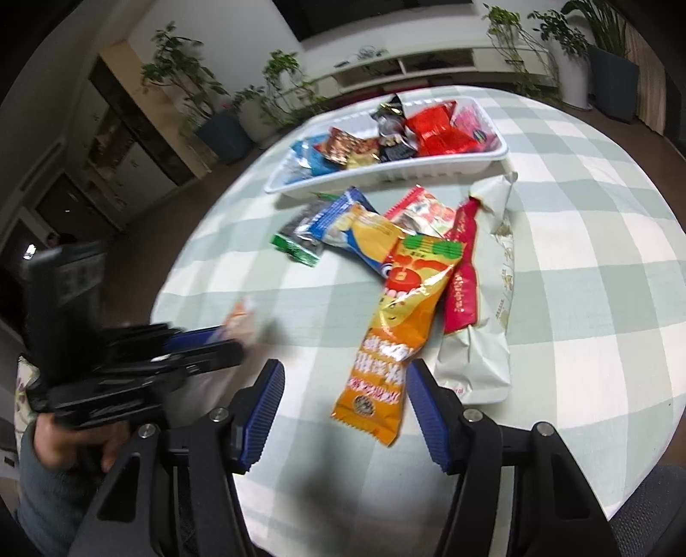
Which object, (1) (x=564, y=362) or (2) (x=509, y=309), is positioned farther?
(2) (x=509, y=309)

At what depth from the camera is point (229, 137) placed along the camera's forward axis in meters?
1.877

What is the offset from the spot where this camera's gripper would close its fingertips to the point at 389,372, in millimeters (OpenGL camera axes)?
(23, -2, -1)

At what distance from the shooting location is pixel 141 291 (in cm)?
168.2

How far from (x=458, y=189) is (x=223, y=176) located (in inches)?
97.26

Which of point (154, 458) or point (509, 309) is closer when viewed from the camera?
point (154, 458)

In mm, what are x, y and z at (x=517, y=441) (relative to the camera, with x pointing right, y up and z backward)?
(56, -47, -62)

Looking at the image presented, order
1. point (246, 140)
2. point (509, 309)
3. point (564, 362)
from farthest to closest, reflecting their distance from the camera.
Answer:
point (246, 140) → point (509, 309) → point (564, 362)

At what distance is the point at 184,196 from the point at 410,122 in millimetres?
3002

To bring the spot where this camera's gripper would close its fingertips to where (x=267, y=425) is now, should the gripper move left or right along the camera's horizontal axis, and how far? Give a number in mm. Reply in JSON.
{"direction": "left", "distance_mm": 30}

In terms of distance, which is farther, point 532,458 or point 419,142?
point 419,142

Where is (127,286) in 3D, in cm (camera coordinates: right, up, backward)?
(-212.0, 10.5, -193.9)

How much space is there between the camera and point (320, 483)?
0.418 ft

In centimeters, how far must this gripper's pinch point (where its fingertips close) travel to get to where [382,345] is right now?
2.3

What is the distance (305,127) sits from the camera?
473mm

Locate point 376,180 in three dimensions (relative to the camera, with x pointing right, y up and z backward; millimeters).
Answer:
(33, 120, -250)

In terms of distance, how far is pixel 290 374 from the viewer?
0.589 feet

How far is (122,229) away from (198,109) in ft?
10.461

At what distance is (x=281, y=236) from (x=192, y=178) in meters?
3.185

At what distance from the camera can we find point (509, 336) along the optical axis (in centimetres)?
13.4

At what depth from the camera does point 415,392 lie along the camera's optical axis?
10.2 centimetres

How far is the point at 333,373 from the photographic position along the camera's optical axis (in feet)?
0.551

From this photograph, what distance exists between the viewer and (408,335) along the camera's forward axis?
13.4 cm

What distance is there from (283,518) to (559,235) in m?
0.275

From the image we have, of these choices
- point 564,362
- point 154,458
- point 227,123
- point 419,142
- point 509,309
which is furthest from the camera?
point 227,123

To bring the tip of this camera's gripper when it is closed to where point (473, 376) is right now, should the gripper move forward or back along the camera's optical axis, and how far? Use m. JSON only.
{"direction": "back", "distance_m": 0.023}

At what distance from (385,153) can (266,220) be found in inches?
6.29
